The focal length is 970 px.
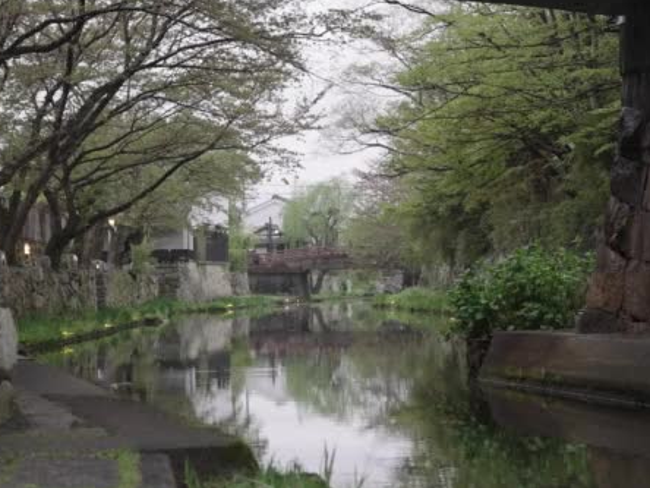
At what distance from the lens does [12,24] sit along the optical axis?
13.1m

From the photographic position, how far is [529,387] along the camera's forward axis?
1116 cm

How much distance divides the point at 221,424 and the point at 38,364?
9.79ft

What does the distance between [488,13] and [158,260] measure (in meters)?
38.1

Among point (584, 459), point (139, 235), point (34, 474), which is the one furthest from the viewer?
point (139, 235)

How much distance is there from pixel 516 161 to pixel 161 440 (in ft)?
55.9

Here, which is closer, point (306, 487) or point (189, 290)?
point (306, 487)

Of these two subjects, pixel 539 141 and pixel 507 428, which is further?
pixel 539 141

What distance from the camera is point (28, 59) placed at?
17011 millimetres

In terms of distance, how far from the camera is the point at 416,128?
2095cm

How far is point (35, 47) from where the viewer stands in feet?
40.0

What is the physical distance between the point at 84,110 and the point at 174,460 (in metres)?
10.3

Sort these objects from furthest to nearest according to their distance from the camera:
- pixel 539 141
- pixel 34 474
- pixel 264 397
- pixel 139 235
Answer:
pixel 139 235
pixel 539 141
pixel 264 397
pixel 34 474

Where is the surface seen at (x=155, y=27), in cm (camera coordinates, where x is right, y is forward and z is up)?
(-254, 1443, 326)

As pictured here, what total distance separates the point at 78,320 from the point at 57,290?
5.13 feet

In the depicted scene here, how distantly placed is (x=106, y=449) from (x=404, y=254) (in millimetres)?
38588

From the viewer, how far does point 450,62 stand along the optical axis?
1571 centimetres

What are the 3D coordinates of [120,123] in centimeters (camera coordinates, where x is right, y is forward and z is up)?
(-463, 2170, 272)

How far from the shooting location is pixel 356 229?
168 feet

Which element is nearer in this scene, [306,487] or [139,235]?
[306,487]

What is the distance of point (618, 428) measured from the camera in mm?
8562

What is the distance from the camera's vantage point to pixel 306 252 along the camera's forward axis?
6432cm

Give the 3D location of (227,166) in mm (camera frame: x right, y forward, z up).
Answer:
(-2405, 23772, 1917)
